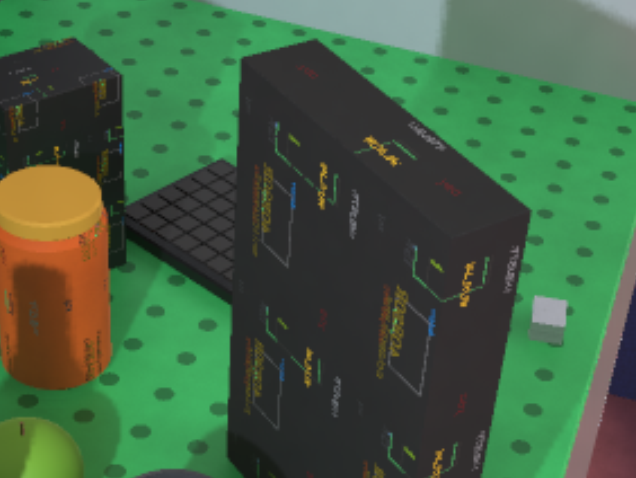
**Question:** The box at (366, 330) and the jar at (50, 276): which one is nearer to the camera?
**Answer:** The box.

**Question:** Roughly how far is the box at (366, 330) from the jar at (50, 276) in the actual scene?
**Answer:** 11.1 inches.

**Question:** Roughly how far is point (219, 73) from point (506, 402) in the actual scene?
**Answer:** 20.1 inches.

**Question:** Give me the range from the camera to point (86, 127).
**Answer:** 43.7 inches.

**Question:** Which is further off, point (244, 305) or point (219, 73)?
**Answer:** Point (219, 73).

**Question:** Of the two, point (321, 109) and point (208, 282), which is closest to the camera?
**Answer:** Point (321, 109).

